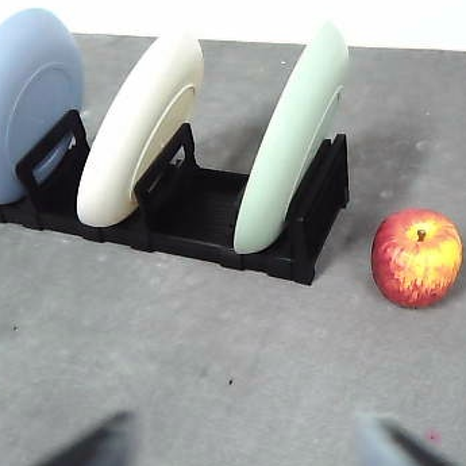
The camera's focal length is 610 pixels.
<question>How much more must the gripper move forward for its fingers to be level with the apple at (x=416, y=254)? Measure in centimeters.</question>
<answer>Approximately 32.7 cm</answer>
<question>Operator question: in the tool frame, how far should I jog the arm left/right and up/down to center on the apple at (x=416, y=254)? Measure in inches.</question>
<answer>4.7 in right, 2.2 in down</answer>
